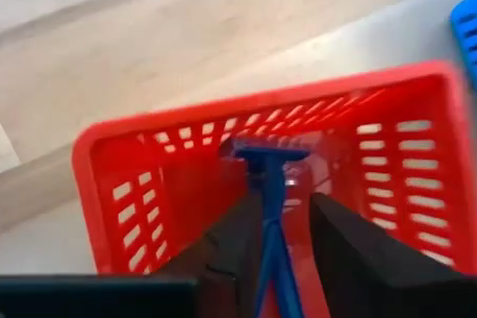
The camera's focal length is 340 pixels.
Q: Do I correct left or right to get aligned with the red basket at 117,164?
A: It's left for the red basket at 117,164.
